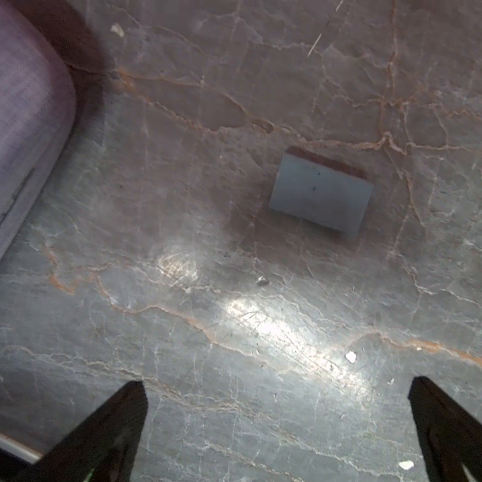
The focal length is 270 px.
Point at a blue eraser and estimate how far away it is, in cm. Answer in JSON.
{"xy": [321, 191], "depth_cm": 12.5}
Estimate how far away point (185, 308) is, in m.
0.146
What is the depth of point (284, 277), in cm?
14.3
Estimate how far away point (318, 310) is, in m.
0.147
